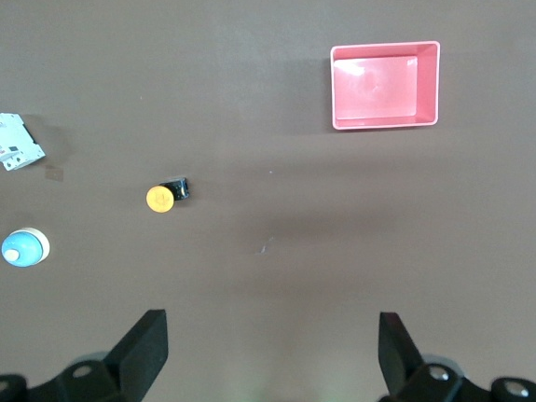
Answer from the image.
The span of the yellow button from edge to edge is 39 mm.
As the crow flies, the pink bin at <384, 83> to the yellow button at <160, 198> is 372 mm.
